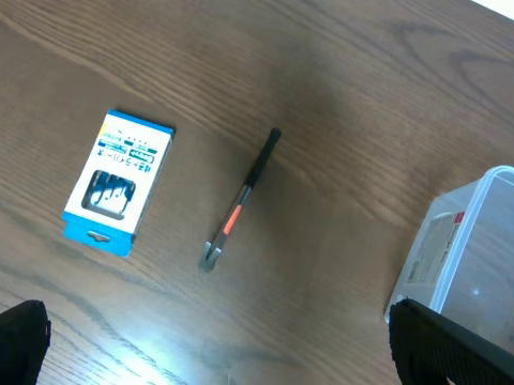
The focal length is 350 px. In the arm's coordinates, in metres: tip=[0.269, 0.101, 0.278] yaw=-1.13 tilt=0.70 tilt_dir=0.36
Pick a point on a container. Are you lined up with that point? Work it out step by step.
Container: at (487, 245)
Going straight down, the gripper lands at: (200, 286)
Offset right in the picture ≈ 0.335 m
Offset up in the picture ≈ 0.050 m
Picture right, in the arm's axes = (cos(yaw), sin(yaw)) = (cos(-1.13), sin(-1.13)) = (0.427, -0.904)
Picture up, in the arm's axes = (-sin(yaw), cos(yaw)) = (0.904, 0.427)
Move = offset right * picture right + offset up * picture up = 0.335 * (0.427, -0.904) + 0.050 * (0.904, 0.427) = (0.188, -0.281) m
New position = tip + move = (0.269, 0.101) + (0.188, -0.281) = (0.457, -0.180) m
Length of the move = sqrt(0.188^2 + (-0.281)^2) = 0.338 m
Lined up (within 0.02 m)? 0.338 >= 0.02, so no
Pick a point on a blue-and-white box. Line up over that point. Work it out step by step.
Blue-and-white box: at (118, 178)
Going straight down, the gripper lands at: (200, 286)
Offset right in the picture ≈ -0.093 m
Offset up in the picture ≈ 0.112 m
Picture right, in the arm's axes = (cos(yaw), sin(yaw)) = (cos(-1.13), sin(-1.13)) = (0.427, -0.904)
Picture up, in the arm's axes = (-sin(yaw), cos(yaw)) = (0.904, 0.427)
Move = offset right * picture right + offset up * picture up = -0.093 * (0.427, -0.904) + 0.112 * (0.904, 0.427) = (0.062, 0.132) m
New position = tip + move = (0.269, 0.101) + (0.062, 0.132) = (0.331, 0.233) m
Length of the move = sqrt(0.062^2 + 0.132^2) = 0.146 m
Lined up before the move (within 0.02 m)? 0.146 >= 0.02, so no
